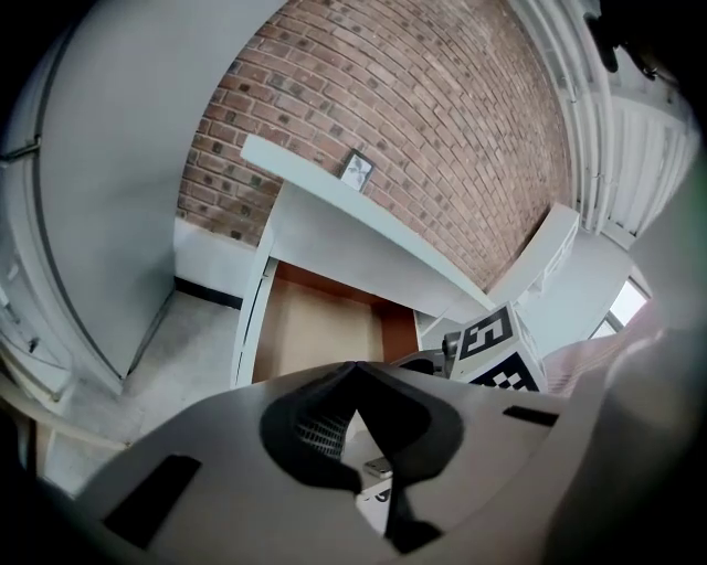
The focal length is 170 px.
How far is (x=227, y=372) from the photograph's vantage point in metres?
0.565

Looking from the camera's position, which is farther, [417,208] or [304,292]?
[417,208]

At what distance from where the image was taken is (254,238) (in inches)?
24.66

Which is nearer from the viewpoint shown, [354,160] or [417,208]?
[354,160]

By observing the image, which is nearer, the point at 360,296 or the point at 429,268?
the point at 429,268

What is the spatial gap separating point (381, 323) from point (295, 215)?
336mm

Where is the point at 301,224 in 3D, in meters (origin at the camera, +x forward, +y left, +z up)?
(0.139, 0.046, 0.052)

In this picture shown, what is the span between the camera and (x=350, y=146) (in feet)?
1.662

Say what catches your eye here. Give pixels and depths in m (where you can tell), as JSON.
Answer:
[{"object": "drawer", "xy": [315, 331], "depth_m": 0.293}, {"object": "brick wall", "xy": [442, 121]}]

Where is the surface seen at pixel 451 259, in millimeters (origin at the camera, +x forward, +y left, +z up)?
(991, -642, 154)

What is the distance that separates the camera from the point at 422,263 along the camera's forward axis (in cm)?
19.7

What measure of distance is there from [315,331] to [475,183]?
3.382ft

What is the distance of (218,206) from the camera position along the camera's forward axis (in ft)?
1.664

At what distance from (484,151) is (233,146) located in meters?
1.111

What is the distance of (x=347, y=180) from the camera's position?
0.545m

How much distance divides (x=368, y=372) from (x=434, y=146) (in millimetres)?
858

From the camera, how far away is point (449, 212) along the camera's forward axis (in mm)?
771

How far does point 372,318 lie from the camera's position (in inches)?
15.48
